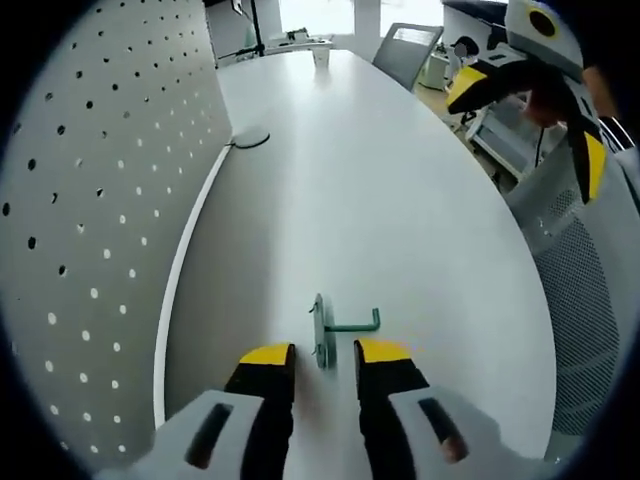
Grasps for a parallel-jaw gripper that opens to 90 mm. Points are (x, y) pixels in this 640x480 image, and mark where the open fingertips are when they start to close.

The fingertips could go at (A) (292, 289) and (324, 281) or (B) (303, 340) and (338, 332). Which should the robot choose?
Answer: B

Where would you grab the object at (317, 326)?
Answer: [[298, 340], [344, 336]]

